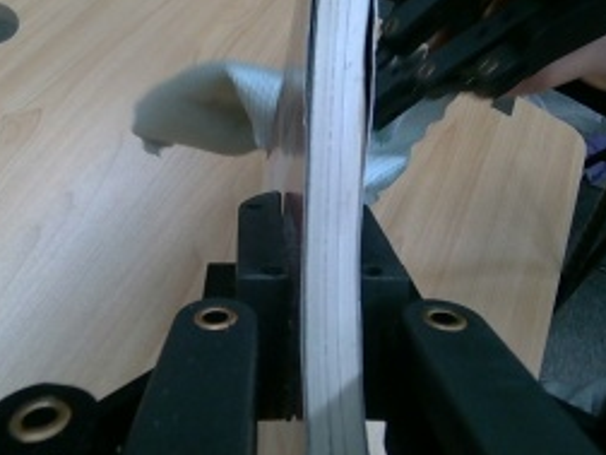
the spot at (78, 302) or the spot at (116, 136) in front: spot at (78, 302)
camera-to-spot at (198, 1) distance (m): 0.475
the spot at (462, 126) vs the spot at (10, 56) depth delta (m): 0.113
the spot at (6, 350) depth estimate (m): 0.299
